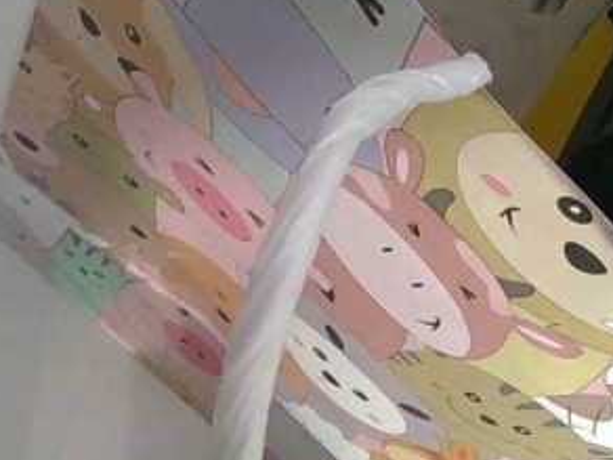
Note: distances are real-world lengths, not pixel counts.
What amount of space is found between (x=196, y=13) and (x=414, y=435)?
142 millimetres

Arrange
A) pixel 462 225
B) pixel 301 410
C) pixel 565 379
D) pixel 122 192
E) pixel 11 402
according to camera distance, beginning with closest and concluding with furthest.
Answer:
pixel 462 225
pixel 565 379
pixel 122 192
pixel 301 410
pixel 11 402

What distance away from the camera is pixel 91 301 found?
334 millimetres

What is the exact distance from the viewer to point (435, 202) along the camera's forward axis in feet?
0.47

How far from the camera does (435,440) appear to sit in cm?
23.5

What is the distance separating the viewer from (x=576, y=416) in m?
0.18

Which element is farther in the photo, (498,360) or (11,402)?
(11,402)

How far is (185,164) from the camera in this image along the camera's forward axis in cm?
19.9

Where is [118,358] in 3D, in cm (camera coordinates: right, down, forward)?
(-7.6, 5.3, 34.7)

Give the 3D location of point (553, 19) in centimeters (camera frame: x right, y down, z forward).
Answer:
(7.8, -6.6, 25.5)

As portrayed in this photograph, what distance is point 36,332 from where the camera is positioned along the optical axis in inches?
13.19

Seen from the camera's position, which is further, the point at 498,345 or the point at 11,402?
the point at 11,402

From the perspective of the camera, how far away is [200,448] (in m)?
0.35

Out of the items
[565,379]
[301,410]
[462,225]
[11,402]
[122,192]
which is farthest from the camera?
[11,402]

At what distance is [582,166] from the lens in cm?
16.6

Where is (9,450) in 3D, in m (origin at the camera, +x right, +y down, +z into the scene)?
(-0.110, 0.083, 0.318)

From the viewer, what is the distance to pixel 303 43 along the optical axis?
139mm

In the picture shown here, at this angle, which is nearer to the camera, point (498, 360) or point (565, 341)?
point (565, 341)

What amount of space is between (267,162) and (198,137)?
0.02 metres

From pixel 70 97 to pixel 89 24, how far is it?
37mm

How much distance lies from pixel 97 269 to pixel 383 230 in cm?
16.9

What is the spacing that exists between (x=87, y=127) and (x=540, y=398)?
132 mm

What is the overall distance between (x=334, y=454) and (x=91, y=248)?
0.11 meters
